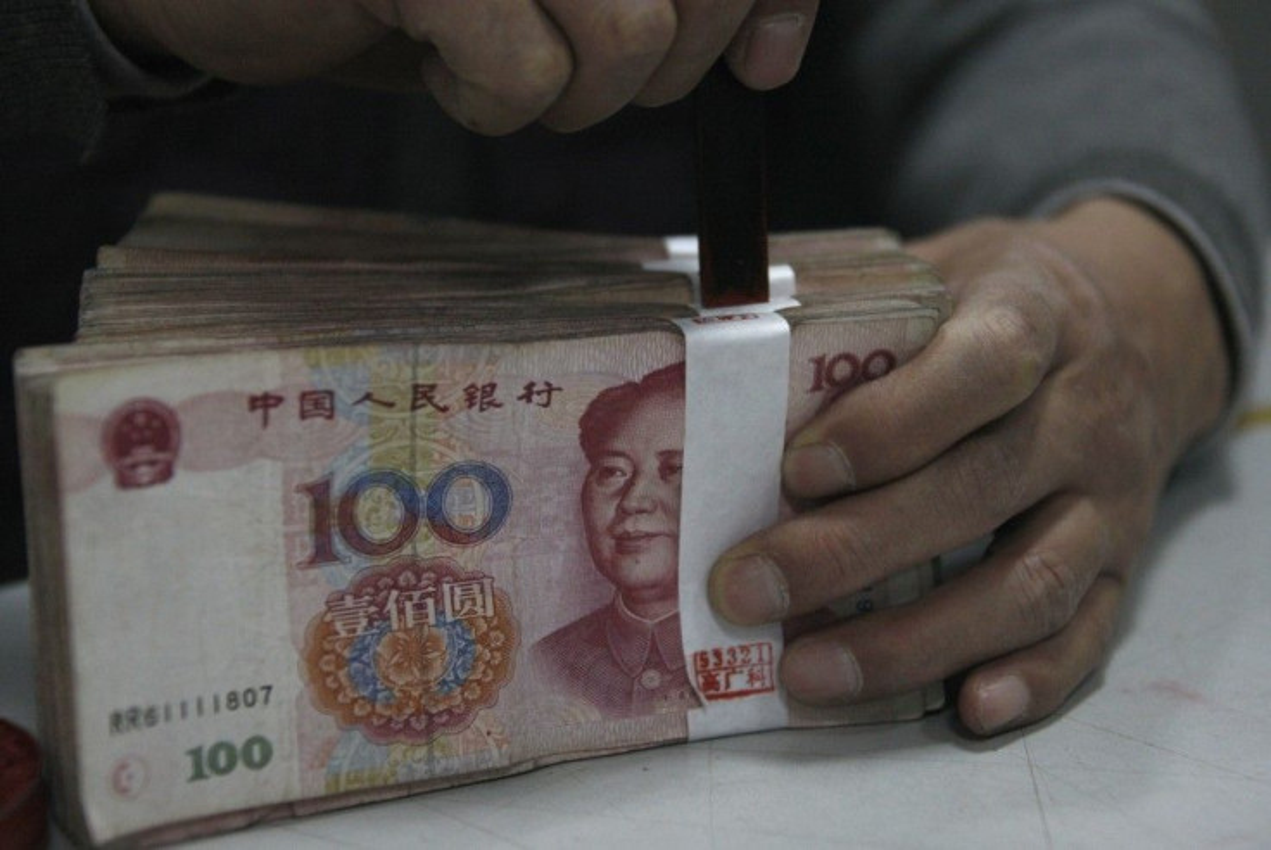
Check whether the width of the currency strap @ 731,500 is under 3 cm. Yes or no?
Answer: Yes
In the real world, how long is the currency strap @ 731,500?
Answer: 8.1 cm
I'd like to know the width of the black sealing tool.
Answer: 1.2 cm
What's the range from the camera to the black sealing tool?
Answer: 32.6 cm
How long does the bundle of cash @ 403,507 measure from end to end?
Answer: 15.5 cm
